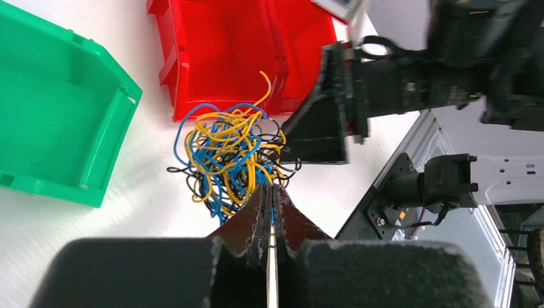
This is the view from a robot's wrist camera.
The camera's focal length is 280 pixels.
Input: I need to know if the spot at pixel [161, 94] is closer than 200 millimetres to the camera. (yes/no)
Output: no
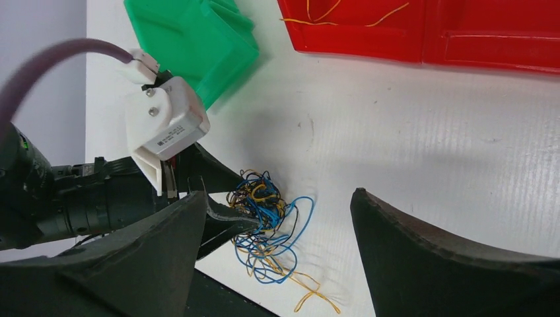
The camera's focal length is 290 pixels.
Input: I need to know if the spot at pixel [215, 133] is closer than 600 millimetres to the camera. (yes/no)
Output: yes
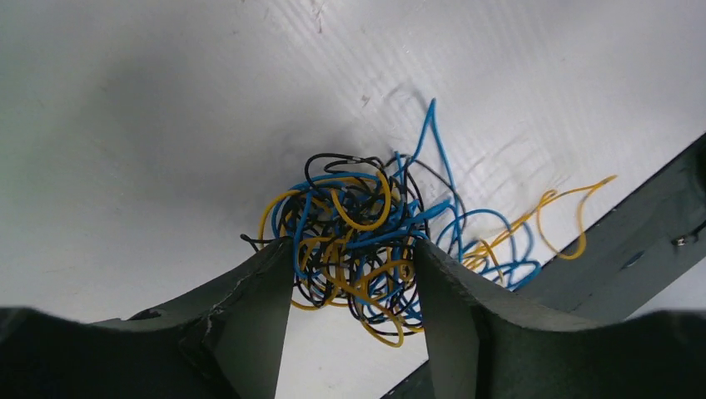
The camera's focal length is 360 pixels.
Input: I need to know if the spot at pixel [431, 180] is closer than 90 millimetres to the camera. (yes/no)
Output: no
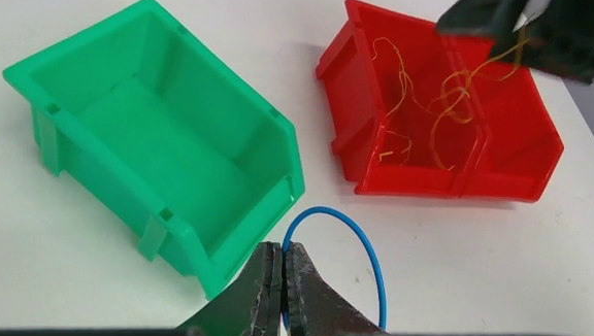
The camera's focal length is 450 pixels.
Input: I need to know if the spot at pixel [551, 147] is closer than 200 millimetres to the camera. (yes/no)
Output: no
